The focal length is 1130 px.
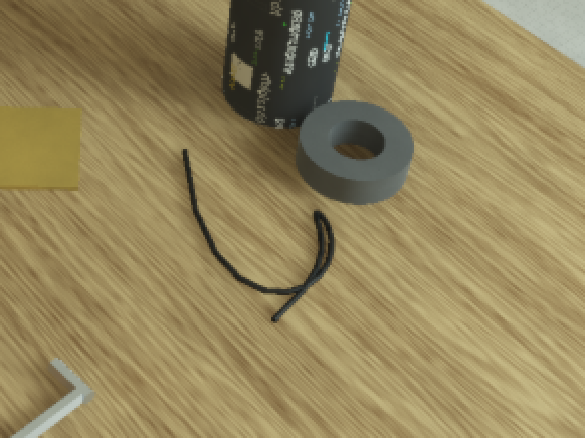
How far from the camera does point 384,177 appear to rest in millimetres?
614

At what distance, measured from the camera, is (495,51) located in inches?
28.77

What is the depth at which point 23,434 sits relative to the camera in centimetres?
49.5

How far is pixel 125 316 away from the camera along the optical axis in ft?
1.82
